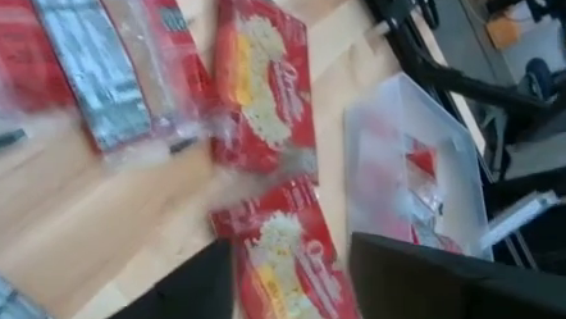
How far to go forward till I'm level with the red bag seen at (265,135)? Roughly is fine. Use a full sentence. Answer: Along the tool axis, the red bag seen at (265,135) sits beyond the tool tip by 0.23 metres.
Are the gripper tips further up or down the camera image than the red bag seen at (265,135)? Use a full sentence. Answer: In the camera image, the gripper tips appear further down.
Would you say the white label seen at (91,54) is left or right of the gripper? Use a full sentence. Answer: To bring the tool in line with the white label seen at (91,54), nudge it left.
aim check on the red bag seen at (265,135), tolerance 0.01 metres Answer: nope
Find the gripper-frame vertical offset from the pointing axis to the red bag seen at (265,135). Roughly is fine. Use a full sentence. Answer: The TCP, moving up or down in the gripper's frame to center on the red bag seen at (265,135), needs to go 0.02 metres down.
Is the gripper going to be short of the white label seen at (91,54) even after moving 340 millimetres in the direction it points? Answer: nope
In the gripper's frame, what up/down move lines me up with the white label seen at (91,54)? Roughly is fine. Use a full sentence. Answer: For the arm to point straight at the white label seen at (91,54), its up/down shift in the end effector's frame is 0.04 metres up.
